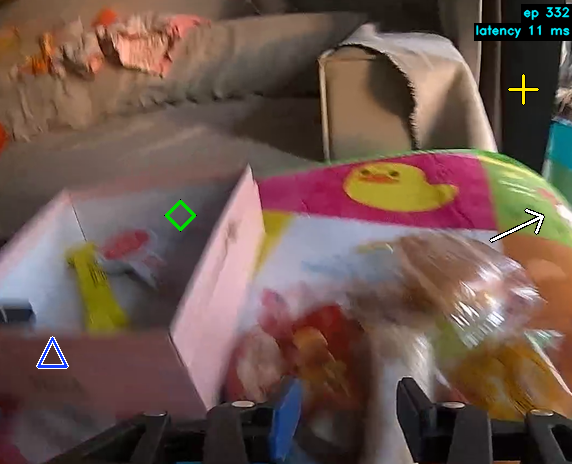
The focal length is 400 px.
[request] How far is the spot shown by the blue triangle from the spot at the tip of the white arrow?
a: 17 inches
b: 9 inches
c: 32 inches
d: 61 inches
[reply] a
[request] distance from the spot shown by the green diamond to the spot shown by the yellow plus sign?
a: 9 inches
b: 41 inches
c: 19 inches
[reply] b
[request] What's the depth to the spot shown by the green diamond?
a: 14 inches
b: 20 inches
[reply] a
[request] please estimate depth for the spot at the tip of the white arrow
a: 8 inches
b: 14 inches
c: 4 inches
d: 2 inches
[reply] b
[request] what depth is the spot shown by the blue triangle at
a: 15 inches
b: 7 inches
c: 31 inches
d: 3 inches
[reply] b
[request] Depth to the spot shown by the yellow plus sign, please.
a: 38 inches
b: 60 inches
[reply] a
